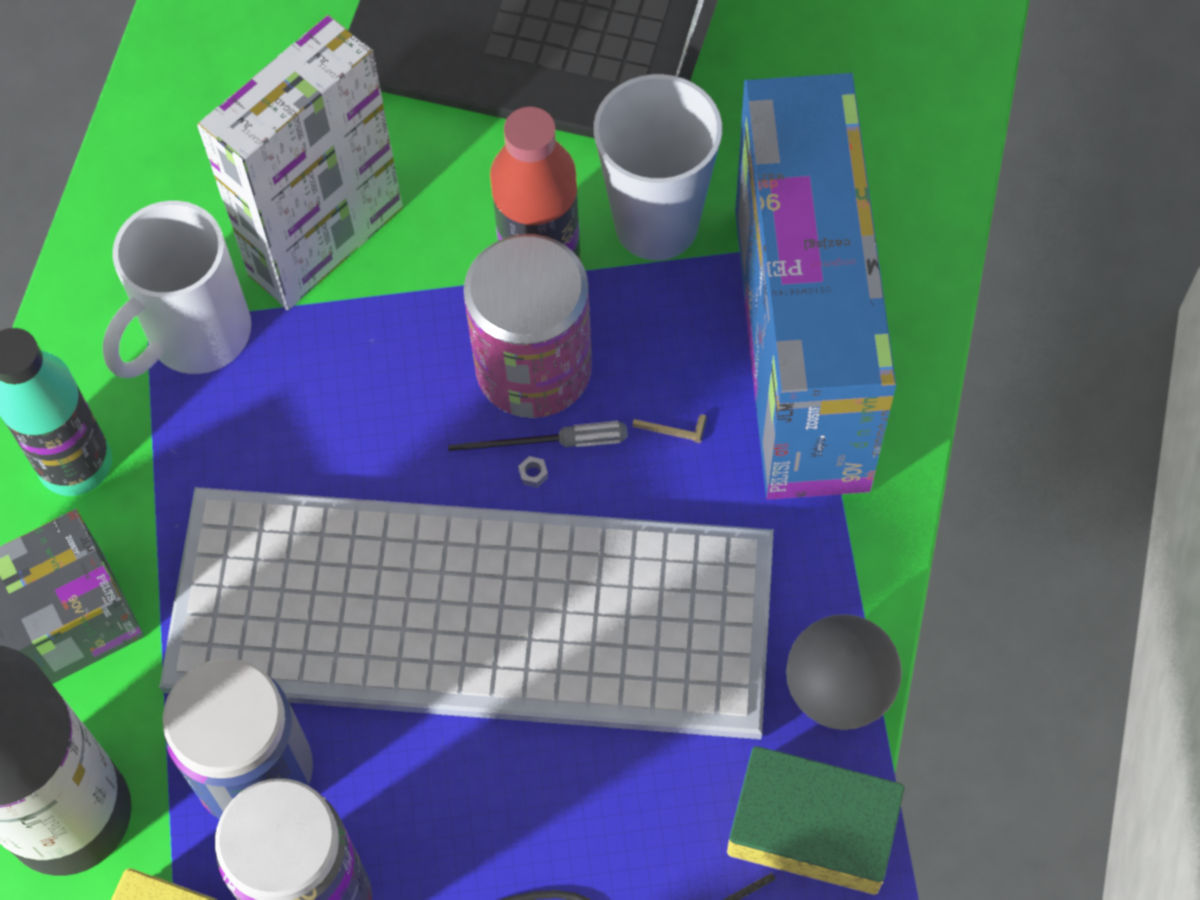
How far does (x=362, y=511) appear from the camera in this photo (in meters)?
1.33

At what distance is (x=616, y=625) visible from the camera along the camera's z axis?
129.7 cm

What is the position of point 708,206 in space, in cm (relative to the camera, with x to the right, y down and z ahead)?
(7.2, -16.1, 143.7)

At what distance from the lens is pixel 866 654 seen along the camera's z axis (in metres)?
1.24

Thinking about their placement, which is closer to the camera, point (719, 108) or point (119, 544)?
point (119, 544)

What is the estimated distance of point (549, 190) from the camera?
4.262ft

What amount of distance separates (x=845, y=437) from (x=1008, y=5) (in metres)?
0.40

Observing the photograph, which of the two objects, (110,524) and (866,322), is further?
(110,524)

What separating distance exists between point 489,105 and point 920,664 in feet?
3.21

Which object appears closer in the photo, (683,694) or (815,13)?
(683,694)

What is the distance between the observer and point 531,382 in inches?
52.13

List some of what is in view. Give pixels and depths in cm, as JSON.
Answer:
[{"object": "can", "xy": [529, 325], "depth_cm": 127.8}, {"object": "jar", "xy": [233, 731], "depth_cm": 117.6}]

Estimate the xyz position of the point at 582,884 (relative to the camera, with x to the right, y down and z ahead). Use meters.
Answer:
(-0.010, 0.250, 1.250)

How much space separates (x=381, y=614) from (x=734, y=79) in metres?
0.45

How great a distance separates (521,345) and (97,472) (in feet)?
0.94

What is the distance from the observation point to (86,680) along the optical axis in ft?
4.29

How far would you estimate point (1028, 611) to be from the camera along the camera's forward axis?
7.389ft

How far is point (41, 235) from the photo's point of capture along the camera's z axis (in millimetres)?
2461
